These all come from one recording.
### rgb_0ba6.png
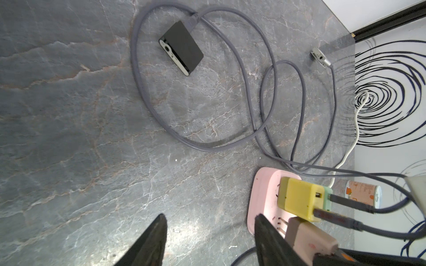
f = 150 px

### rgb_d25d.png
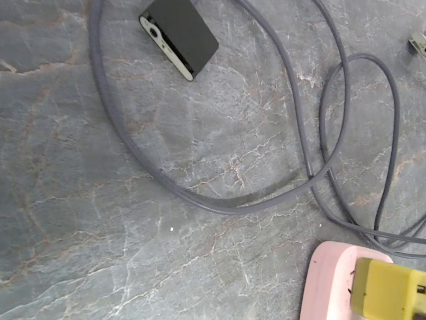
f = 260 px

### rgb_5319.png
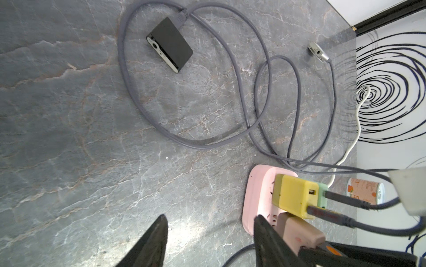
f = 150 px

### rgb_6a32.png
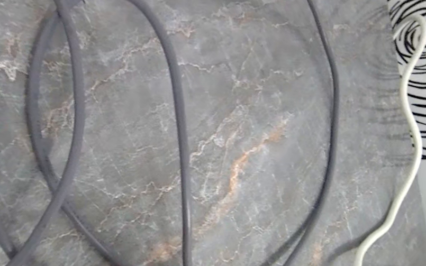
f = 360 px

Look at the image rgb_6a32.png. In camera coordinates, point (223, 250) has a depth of 0.239 m.
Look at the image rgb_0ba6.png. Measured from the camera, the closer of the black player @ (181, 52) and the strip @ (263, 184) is the black player.
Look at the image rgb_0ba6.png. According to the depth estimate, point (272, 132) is 0.253 m from the camera.
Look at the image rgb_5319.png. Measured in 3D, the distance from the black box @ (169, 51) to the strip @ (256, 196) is 0.196 m.
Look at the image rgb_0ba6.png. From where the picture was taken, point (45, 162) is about 0.107 m away.
